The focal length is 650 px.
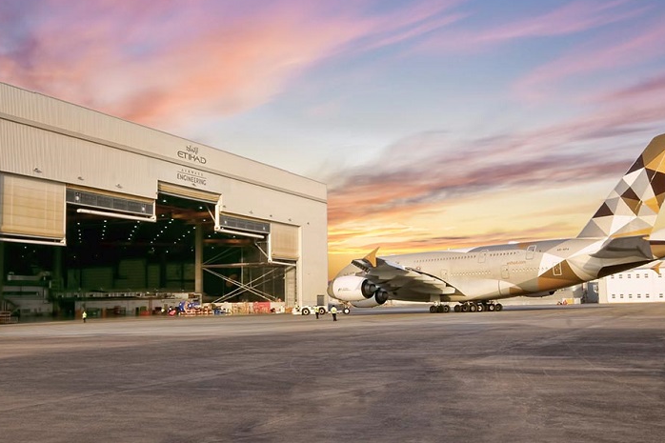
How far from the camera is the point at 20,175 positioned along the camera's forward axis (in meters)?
41.1

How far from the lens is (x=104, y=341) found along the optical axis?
2063 centimetres

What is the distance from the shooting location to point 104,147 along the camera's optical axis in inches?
1863

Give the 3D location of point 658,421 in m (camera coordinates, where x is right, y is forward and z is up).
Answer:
(3.07, 6.01, -1.88)

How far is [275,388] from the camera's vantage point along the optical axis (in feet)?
29.1

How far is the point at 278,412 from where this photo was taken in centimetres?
697

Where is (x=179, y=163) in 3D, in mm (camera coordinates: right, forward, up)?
(-12858, 54512, 4880)

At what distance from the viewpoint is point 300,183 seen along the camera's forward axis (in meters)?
71.6

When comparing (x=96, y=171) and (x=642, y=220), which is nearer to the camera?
(x=642, y=220)

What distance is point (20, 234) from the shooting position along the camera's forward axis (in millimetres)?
40884

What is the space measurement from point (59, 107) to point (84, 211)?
736 centimetres

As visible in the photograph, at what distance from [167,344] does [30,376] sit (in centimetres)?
768

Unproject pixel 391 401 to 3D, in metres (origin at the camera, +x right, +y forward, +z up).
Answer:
(0.69, 7.55, -2.11)

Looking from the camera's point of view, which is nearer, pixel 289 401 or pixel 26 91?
pixel 289 401

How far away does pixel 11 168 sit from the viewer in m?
40.4

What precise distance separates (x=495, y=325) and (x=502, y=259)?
16397mm

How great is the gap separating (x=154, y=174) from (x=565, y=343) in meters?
42.0

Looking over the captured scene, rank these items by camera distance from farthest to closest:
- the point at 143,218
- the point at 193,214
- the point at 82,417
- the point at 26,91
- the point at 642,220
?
1. the point at 193,214
2. the point at 143,218
3. the point at 26,91
4. the point at 642,220
5. the point at 82,417

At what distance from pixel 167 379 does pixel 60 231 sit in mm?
37114

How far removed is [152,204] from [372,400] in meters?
47.0

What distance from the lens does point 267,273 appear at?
71952 mm

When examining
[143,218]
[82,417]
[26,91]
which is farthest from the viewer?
[143,218]

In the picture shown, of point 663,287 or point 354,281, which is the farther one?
point 663,287
